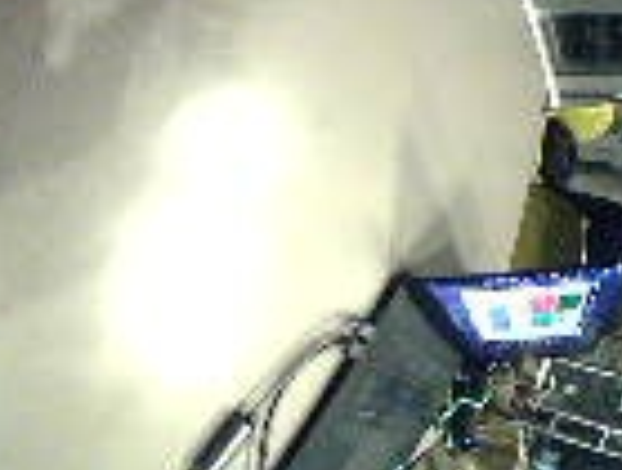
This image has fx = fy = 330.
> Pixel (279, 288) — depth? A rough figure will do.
~10 in
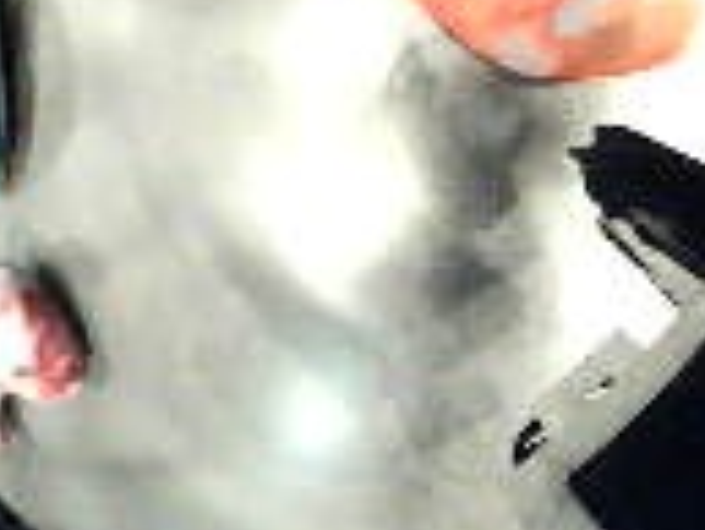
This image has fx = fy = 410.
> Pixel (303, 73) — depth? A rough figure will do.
~4 in
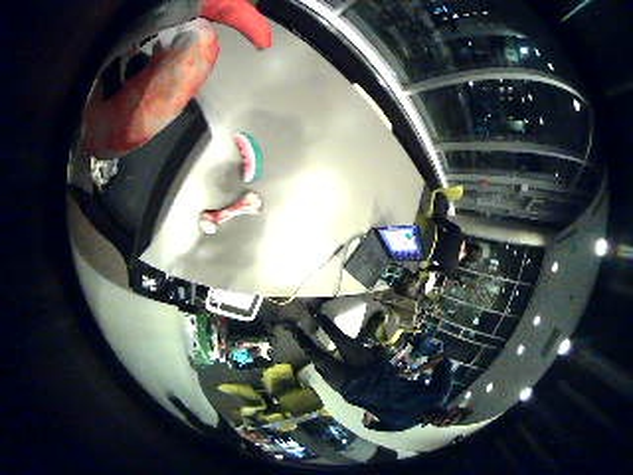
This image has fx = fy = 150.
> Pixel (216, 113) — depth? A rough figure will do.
~12 in
